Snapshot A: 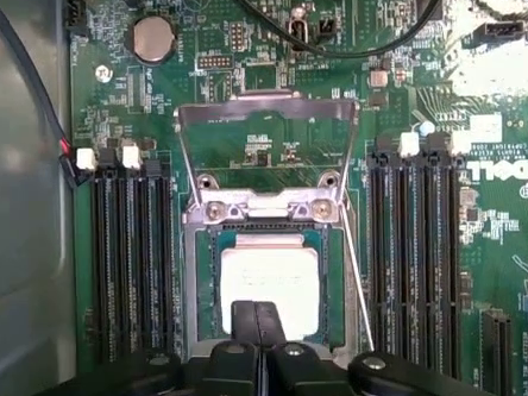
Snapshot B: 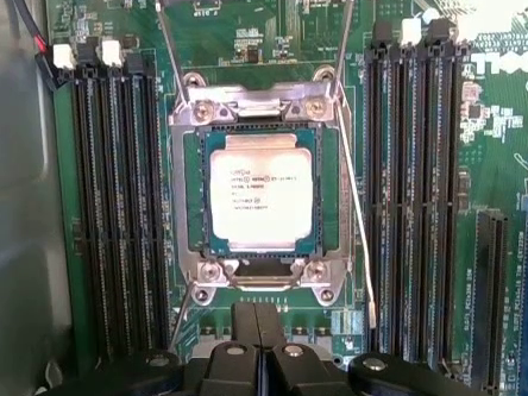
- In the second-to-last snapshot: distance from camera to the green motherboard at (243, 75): 209 millimetres
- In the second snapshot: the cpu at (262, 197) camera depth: 197 millimetres
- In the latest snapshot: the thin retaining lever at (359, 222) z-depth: 204 millimetres
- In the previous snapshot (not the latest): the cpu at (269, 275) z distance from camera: 204 millimetres
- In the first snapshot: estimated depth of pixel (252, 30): 209 millimetres
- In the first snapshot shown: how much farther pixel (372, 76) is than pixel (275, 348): 91 millimetres
